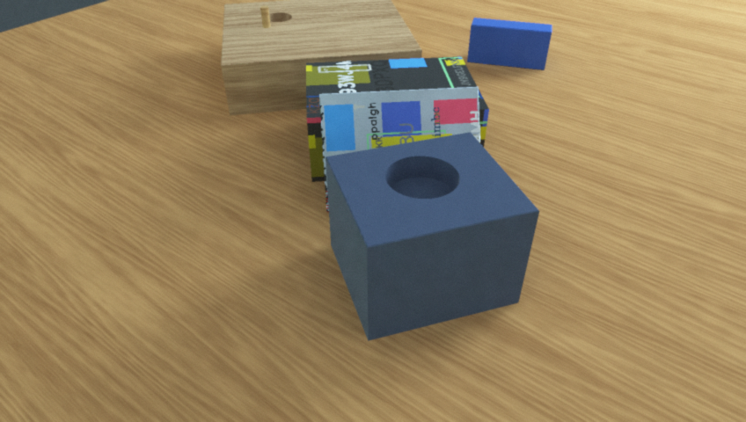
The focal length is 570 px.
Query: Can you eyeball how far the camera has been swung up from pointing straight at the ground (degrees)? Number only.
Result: 51
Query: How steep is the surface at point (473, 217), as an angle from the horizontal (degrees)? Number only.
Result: 0
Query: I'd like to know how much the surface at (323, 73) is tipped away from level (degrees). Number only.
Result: 0
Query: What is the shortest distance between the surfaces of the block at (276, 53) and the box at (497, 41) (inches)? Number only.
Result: 2.5
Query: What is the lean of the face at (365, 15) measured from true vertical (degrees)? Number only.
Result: 90
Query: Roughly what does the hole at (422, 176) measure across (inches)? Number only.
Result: 1.5
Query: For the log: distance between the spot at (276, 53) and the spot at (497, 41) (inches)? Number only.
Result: 8.2
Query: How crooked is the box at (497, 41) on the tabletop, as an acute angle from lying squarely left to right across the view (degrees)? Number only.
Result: 15
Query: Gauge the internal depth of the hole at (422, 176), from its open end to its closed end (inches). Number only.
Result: 0.5
